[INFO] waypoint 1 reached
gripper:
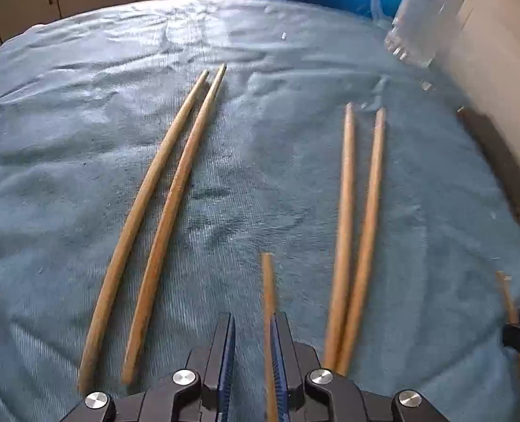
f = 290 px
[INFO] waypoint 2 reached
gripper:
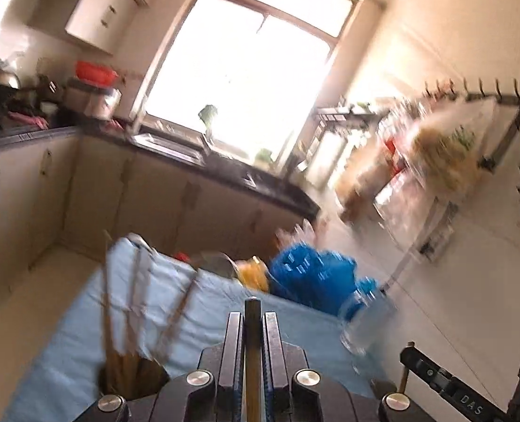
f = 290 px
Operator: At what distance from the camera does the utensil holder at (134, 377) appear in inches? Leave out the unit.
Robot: 9.5
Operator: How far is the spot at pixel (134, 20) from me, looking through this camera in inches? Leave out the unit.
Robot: 64.8
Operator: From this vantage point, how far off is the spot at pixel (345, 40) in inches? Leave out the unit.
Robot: 74.0
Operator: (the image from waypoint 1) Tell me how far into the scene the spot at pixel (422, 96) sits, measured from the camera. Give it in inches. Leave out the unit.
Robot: 11.3
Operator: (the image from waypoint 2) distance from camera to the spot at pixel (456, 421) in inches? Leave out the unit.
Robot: 16.3
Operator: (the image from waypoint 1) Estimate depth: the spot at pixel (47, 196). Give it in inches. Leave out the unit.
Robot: 5.7
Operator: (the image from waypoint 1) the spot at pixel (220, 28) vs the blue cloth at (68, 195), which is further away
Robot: spot at pixel (220, 28)
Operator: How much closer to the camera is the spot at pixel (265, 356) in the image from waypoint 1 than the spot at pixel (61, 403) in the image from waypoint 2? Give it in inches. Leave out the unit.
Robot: 3.8
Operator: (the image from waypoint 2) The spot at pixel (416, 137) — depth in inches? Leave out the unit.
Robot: 27.4
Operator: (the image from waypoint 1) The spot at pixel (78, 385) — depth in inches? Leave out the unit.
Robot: 3.8
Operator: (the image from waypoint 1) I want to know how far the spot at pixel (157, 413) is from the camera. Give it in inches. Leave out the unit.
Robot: 2.2
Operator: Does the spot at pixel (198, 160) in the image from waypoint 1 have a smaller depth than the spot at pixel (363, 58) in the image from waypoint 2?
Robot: yes
